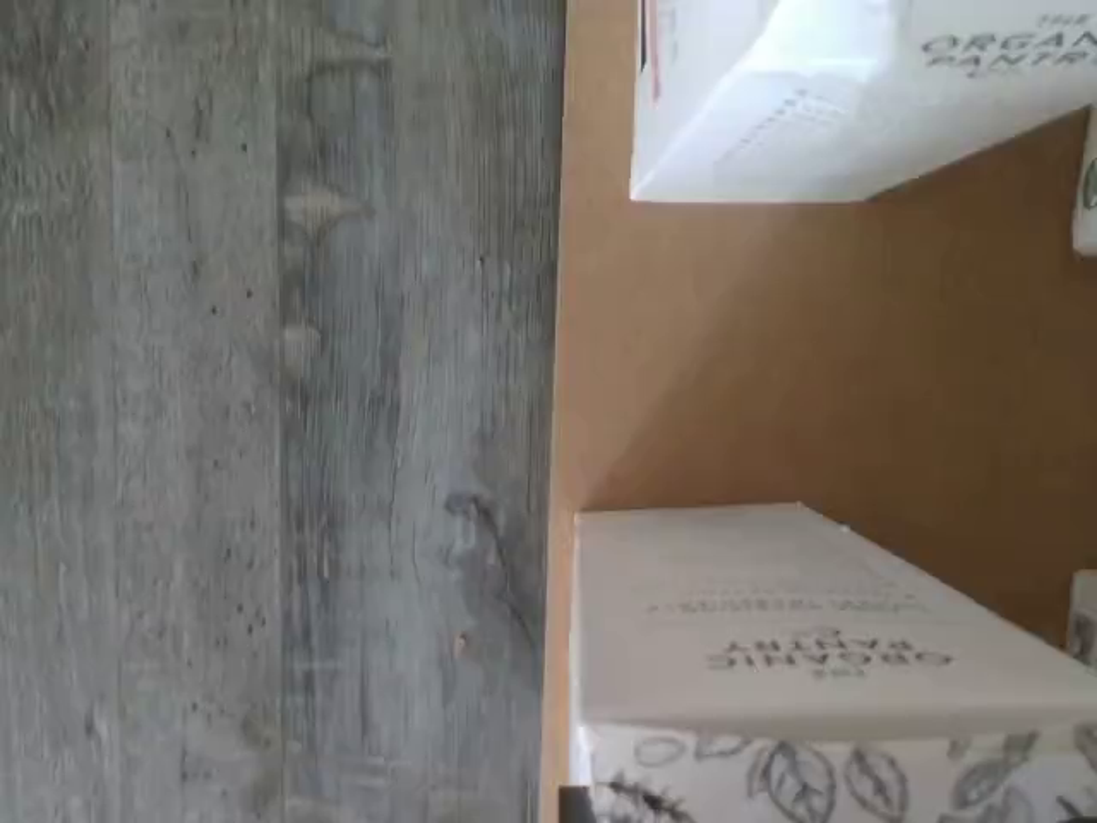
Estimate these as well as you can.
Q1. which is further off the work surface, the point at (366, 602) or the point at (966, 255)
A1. the point at (966, 255)

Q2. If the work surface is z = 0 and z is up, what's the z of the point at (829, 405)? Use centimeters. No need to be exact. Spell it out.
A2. eight centimetres

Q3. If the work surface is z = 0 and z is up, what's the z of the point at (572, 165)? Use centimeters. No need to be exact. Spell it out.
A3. seven centimetres

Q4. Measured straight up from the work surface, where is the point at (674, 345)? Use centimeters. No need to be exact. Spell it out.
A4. seven centimetres

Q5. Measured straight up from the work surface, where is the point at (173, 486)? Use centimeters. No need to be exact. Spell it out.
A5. zero centimetres

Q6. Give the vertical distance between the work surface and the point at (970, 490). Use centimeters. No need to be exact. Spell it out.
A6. eight centimetres

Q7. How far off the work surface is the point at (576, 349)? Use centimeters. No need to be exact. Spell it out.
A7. seven centimetres

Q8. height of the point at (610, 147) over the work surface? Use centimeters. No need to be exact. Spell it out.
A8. seven centimetres

